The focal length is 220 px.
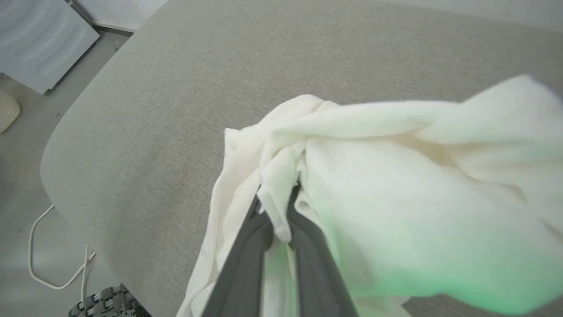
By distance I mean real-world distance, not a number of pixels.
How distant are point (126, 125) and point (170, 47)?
0.482ft

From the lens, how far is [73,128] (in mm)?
331

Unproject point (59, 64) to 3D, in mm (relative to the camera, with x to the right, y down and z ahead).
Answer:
(-1164, -491, 1081)

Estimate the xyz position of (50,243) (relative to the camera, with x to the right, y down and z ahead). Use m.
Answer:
(-0.820, 0.305, 0.731)

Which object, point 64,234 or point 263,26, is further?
point 64,234

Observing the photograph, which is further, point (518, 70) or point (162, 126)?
point (162, 126)

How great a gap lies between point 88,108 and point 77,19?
1.20 m

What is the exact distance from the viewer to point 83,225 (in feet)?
0.86

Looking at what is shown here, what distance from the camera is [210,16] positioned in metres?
0.35

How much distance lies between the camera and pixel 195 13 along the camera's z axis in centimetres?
37.6

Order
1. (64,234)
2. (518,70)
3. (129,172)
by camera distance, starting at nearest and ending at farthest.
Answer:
(518,70)
(129,172)
(64,234)

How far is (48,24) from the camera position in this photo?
979 mm

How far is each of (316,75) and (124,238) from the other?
28.0 cm

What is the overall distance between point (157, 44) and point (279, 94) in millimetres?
270

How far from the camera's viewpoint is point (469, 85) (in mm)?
199

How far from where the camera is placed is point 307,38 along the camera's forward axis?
271 millimetres

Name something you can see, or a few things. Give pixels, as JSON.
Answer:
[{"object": "floor", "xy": [26, 175]}, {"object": "thin white cord", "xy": [31, 246]}]

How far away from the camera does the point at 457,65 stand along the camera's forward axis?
210 mm
